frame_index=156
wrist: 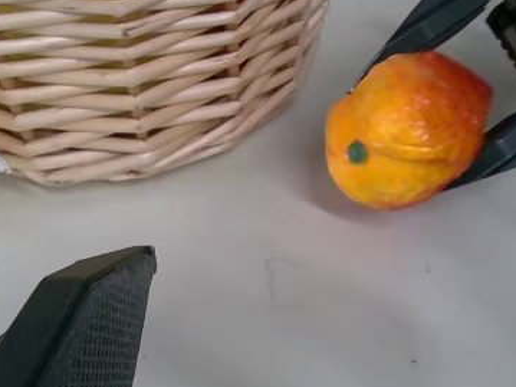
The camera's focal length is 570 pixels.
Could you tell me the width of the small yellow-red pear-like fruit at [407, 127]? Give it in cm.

roughly 5.5 cm

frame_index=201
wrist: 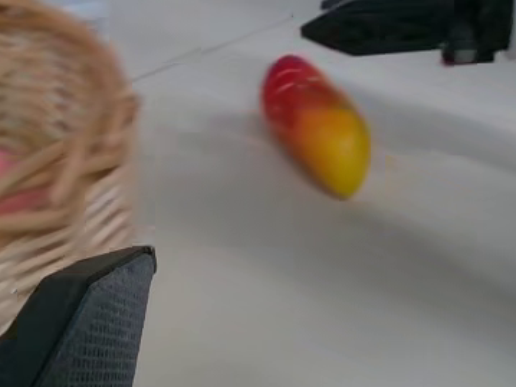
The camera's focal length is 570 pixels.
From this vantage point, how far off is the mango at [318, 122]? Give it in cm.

roughly 32.4 cm

